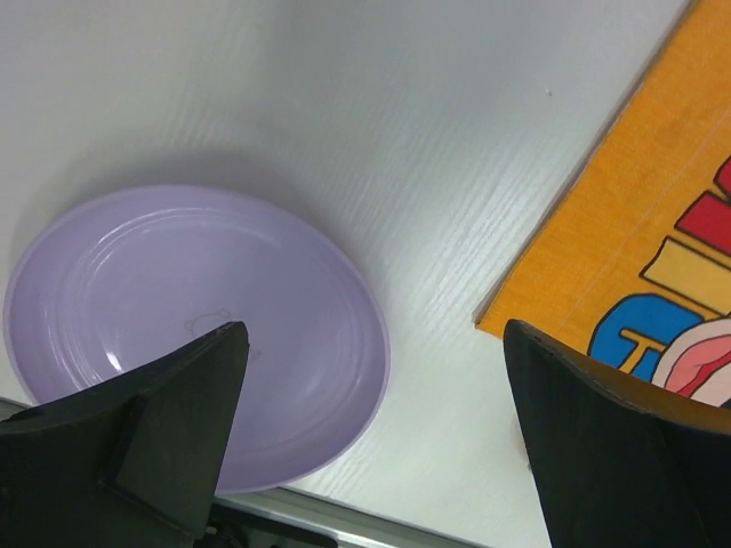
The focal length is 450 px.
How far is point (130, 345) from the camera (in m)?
0.262
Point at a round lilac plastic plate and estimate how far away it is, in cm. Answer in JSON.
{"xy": [149, 267], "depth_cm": 24.1}
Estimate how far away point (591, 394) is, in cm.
8.9
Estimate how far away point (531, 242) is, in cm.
24.4
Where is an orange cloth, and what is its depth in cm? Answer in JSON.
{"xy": [623, 276], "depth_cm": 25.5}
